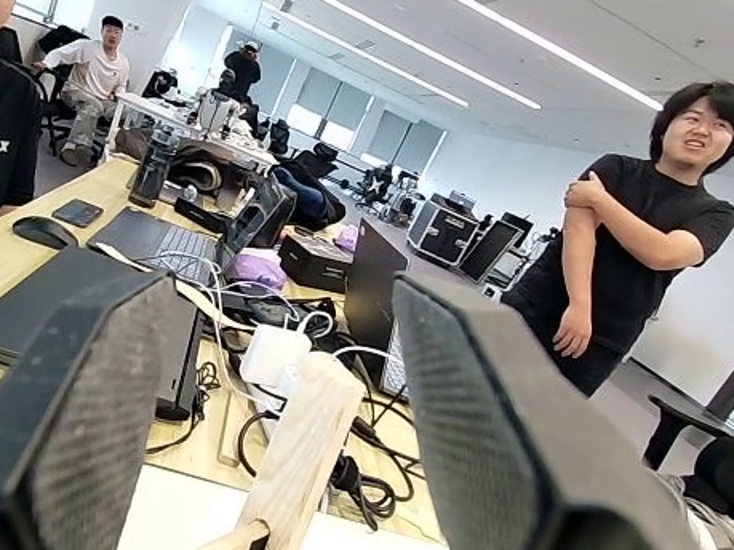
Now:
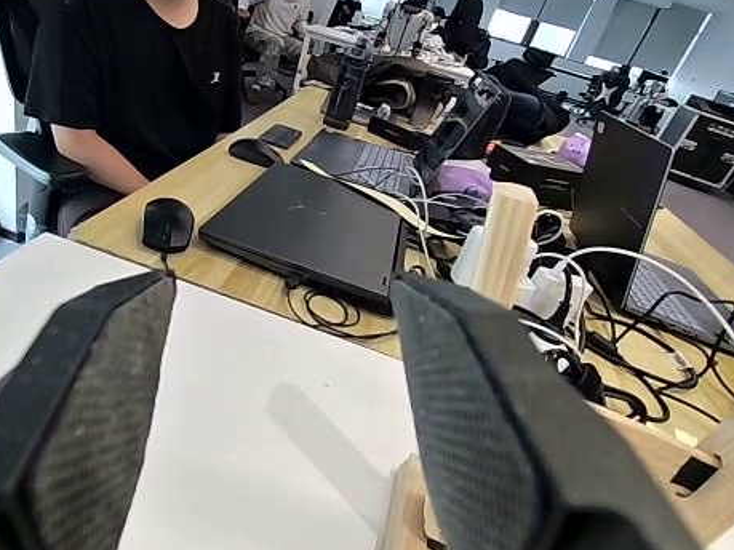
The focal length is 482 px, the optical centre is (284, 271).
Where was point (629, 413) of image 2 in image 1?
[382, 497]
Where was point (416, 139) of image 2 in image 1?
[219, 223]
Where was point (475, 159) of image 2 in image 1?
[269, 247]
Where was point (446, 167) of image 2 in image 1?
[243, 255]
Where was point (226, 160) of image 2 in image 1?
[7, 240]
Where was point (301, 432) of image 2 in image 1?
out of view
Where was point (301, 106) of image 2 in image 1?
[106, 179]
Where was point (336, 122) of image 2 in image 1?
[142, 200]
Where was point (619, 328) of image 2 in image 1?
[378, 409]
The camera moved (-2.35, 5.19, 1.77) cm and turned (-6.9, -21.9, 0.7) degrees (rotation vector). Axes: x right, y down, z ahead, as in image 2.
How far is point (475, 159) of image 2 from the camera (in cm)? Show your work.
Match in image 1: (269, 247)
Lens distortion: small
Corrected for the turn = (269, 247) rotated by (6.9, 21.9, -0.7) degrees = (461, 183)
Shift in y = 183 - 159 = 24 px
Pixels from centre = 183 - 271 = -88 px
Depth = (focal length * move down - pixels from centre * move ahead) / shift = (482 * 5.19 - (-88) * 1.77) / 24 = (2501.58 - (-155.76)) / 24 = 2657.34 / 24 = 110.7 cm
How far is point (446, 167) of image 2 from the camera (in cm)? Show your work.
Match in image 1: (243, 255)
Lens distortion: small
Corrected for the turn = (243, 255) rotated by (6.9, 21.9, -0.7) degrees = (432, 193)
Shift in y = 193 - 167 = 26 px
Pixels from centre = 193 - 271 = -78 px
Depth = (focal length * move down - pixels from centre * move ahead) / shift = (482 * 5.19 - (-78) * 1.77) / 26 = (2501.58 - (-138.06)) / 26 = 2639.64 / 26 = 101.5 cm
